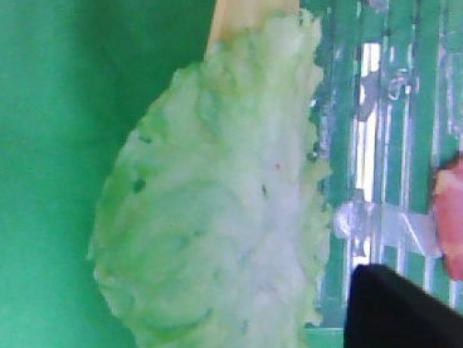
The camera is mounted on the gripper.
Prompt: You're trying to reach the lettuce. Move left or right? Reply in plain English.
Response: The answer is right.

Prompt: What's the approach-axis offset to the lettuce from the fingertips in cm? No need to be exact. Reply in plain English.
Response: Approx. 4cm.

